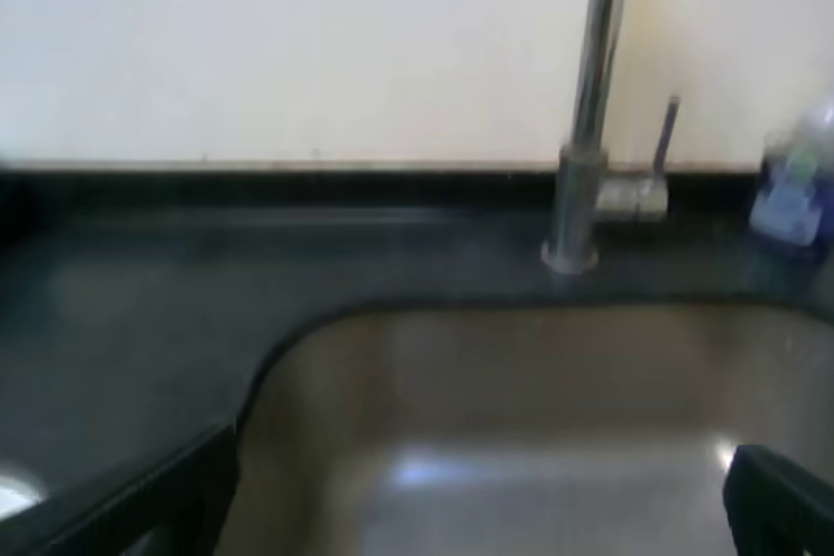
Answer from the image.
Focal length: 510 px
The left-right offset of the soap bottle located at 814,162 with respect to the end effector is 24 cm to the right.
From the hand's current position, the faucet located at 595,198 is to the right.
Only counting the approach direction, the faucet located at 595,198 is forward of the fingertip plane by 28 cm.
